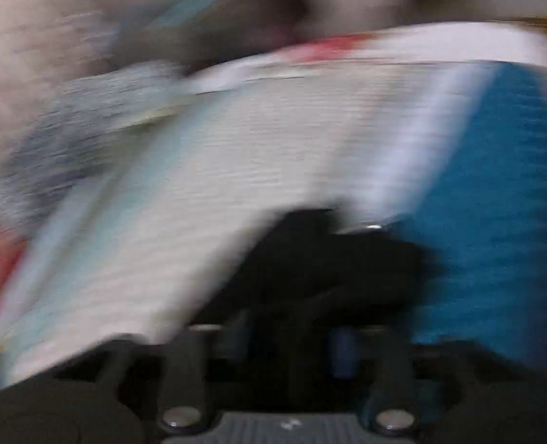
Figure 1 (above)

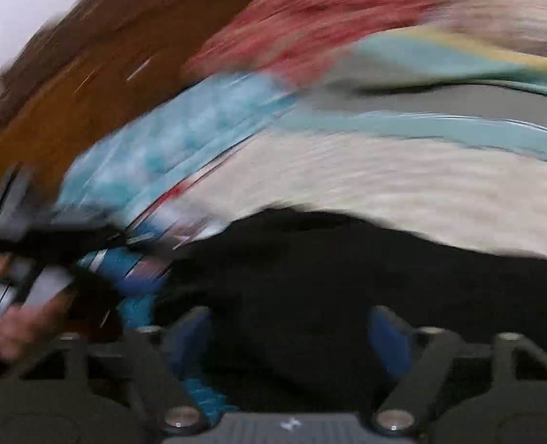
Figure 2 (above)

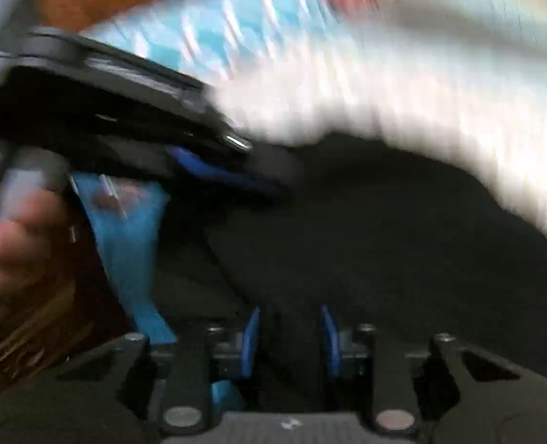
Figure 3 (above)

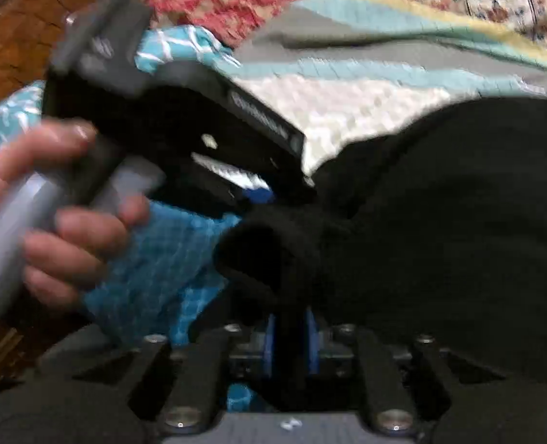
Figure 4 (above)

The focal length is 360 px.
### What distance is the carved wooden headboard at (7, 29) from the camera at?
About 65.6 centimeters.

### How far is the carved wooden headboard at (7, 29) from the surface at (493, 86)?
About 106.9 centimeters.

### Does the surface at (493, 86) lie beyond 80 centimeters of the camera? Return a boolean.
False

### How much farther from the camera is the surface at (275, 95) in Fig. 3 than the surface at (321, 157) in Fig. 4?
14.5 centimeters.

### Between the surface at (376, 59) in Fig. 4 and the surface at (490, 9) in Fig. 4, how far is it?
About 22.5 centimeters.

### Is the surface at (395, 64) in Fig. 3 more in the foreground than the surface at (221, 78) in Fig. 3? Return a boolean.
True

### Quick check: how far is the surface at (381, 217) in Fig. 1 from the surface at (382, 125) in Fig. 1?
About 7.6 centimeters.

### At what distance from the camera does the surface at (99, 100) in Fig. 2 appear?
About 89.5 centimeters.

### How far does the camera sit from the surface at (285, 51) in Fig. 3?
About 61.4 centimeters.

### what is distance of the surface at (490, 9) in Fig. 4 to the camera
About 44.4 centimeters.

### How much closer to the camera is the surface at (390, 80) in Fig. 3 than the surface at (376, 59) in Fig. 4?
11.1 centimeters.

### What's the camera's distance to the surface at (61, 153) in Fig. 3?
About 14.5 centimeters.

